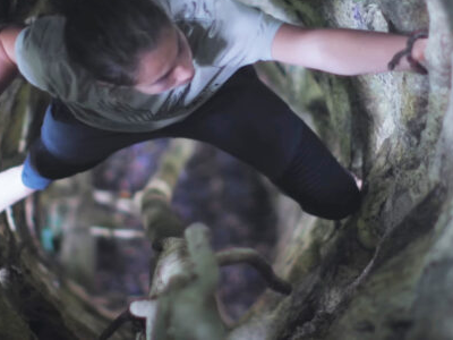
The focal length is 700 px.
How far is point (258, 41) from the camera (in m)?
1.297
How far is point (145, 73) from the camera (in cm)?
115.2
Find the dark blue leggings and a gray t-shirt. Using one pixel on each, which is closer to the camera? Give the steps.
Dark blue leggings: at (223, 129), depth: about 151.1 cm
Gray t-shirt: at (129, 107), depth: about 134.8 cm
Comparison: 134.8 < 151.1
Closer to the camera: gray t-shirt
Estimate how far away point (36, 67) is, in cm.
131.6
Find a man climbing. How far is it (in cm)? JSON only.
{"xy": [167, 87], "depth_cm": 122.8}
